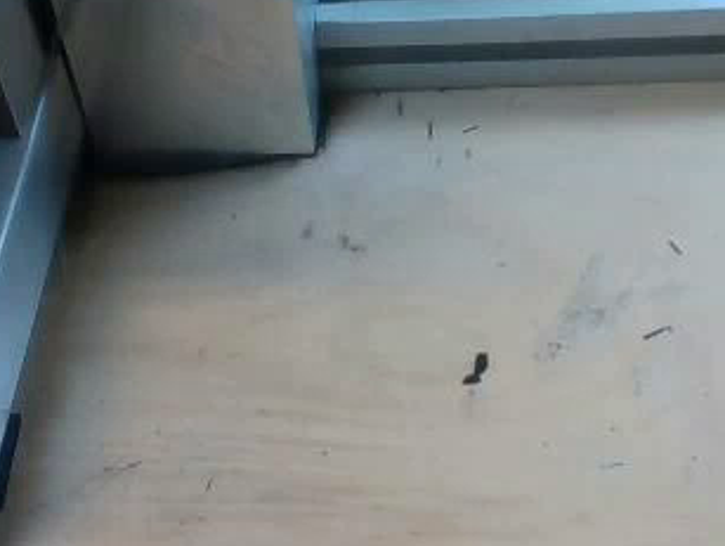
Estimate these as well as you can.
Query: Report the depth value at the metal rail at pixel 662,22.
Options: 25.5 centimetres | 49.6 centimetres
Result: 49.6 centimetres
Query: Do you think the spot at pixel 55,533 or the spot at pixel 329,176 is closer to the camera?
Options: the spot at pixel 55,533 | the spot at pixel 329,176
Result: the spot at pixel 55,533
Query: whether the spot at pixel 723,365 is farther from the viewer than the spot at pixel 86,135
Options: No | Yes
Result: No
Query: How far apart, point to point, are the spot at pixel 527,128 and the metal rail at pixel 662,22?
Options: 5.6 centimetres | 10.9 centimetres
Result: 5.6 centimetres
